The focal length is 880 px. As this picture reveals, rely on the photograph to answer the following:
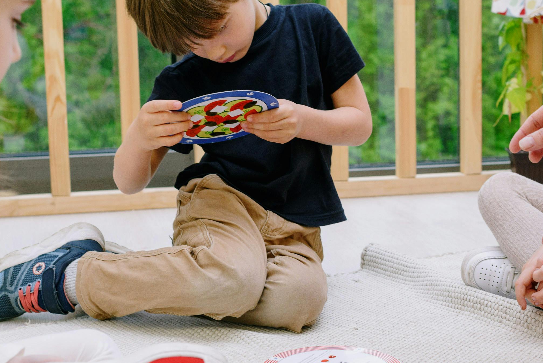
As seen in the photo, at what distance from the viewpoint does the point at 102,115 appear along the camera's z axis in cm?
249

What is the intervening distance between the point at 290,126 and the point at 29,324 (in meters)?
0.48

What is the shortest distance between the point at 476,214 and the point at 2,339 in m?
1.24

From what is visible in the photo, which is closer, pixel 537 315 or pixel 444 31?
pixel 537 315

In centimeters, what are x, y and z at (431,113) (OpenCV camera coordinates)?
(49, -21, 266)

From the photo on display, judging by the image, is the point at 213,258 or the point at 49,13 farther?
the point at 49,13

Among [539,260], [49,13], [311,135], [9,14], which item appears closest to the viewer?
[9,14]

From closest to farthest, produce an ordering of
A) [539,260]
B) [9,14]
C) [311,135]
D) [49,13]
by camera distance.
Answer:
[9,14] → [539,260] → [311,135] → [49,13]

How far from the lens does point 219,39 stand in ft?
4.25

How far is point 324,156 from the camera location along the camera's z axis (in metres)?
1.44

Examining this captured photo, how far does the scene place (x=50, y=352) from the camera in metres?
0.82

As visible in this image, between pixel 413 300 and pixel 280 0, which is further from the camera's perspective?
pixel 280 0

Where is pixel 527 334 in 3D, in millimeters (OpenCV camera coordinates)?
(341, 203, 1150)

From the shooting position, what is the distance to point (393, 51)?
2.55 meters

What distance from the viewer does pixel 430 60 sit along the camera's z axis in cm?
261

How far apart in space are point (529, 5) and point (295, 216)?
1.23 metres

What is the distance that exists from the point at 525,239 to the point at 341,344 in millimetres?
333

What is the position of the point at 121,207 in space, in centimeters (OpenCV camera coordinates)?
(-39, 7, 233)

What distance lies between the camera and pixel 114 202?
233 cm

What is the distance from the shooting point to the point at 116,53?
97.4 inches

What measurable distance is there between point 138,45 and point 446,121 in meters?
0.95

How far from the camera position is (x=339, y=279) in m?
1.51
